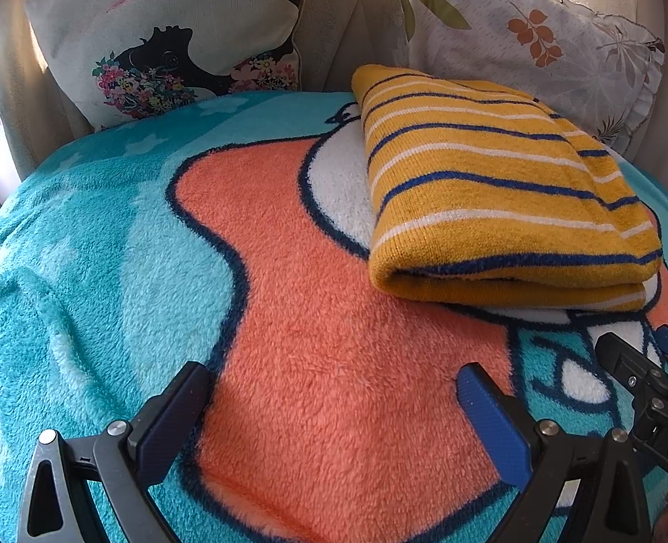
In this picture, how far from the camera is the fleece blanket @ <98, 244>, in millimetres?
154 millimetres

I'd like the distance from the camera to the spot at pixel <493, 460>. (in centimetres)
6.8 centimetres

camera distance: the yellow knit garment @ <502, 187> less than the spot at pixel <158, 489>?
no

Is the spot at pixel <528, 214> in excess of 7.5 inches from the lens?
no

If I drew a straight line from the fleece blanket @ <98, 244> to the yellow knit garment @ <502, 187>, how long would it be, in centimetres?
24.3 centimetres

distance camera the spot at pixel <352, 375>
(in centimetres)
10.5 centimetres

